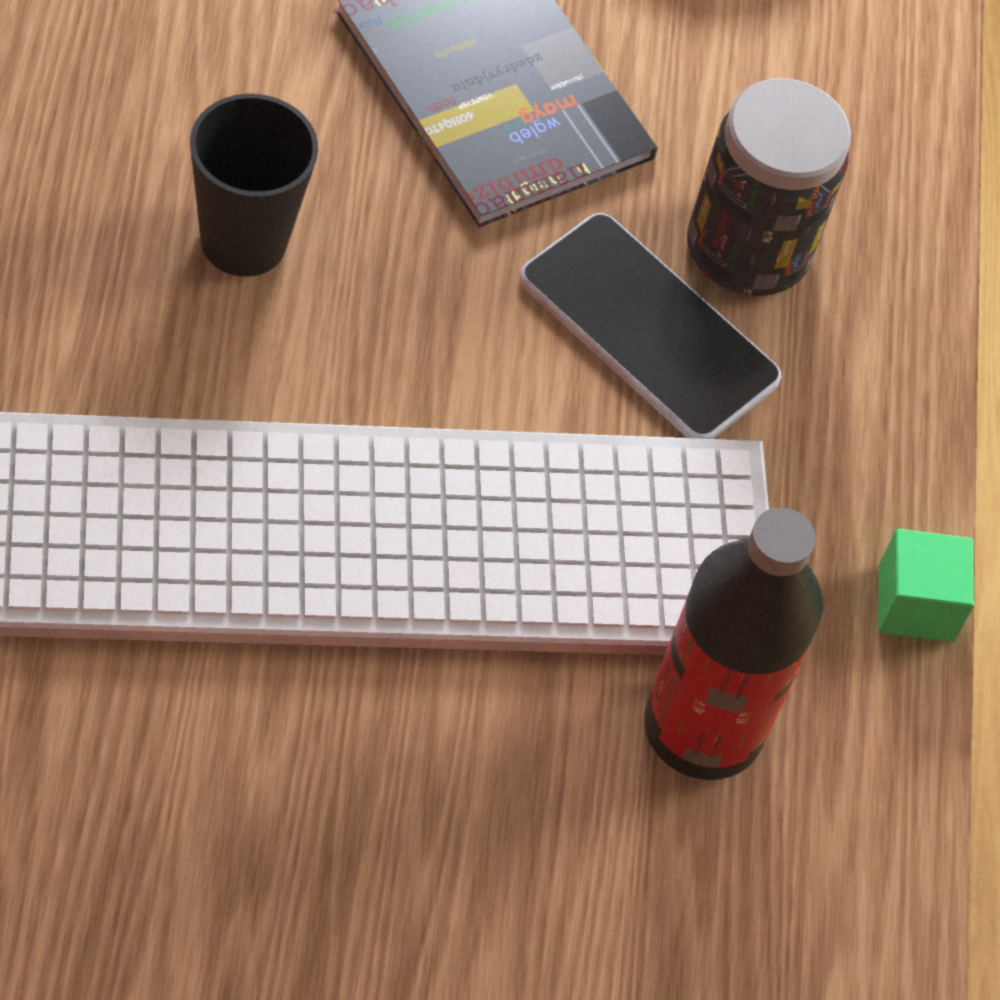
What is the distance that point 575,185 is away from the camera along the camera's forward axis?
5.906ft

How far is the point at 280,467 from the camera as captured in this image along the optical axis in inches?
65.24

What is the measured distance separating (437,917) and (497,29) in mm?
565

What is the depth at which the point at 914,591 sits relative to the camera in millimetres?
1641

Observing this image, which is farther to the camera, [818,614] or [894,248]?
[894,248]

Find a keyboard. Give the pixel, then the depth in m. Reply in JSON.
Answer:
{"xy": [360, 532], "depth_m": 1.643}

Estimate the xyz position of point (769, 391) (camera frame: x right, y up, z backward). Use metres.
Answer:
(0.151, 0.061, -1.739)

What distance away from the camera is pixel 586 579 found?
1.65 metres

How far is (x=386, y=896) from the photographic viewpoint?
155.6 centimetres

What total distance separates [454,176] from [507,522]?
0.24 m

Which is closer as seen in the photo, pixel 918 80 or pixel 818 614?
pixel 818 614

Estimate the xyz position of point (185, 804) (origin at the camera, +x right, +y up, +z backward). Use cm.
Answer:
(-15.8, -15.3, -156.7)

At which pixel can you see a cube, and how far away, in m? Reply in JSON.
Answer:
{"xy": [925, 585], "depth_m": 1.644}

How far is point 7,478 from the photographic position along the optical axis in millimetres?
1631

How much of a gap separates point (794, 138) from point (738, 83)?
0.572ft

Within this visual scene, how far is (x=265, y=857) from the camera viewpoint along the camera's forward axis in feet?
5.11

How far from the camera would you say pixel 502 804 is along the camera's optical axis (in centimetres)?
159.1

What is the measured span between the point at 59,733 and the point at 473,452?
27.3cm
